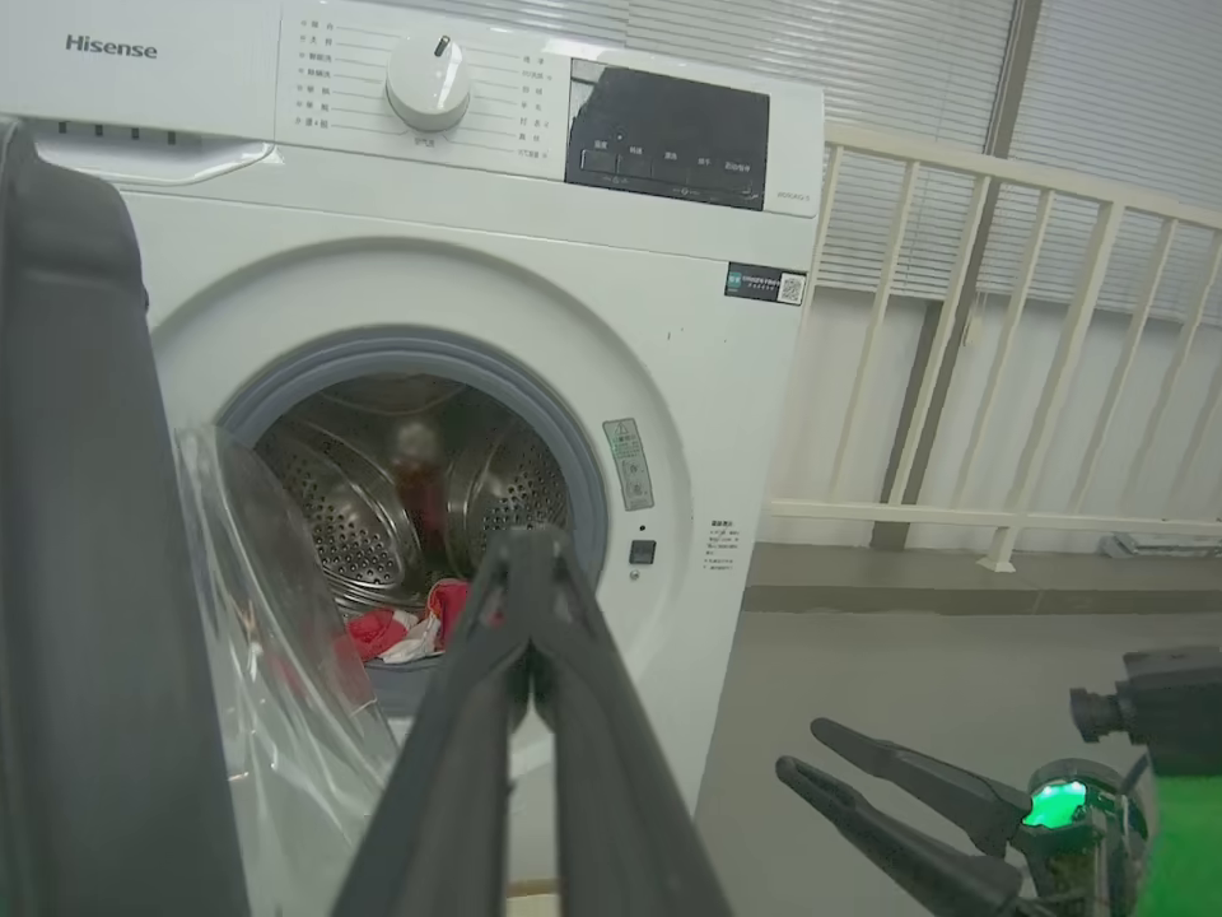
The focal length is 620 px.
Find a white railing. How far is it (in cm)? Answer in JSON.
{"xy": [926, 157], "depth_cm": 135.9}
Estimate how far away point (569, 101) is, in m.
0.411
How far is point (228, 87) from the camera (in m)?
0.377
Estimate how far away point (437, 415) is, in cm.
83.9
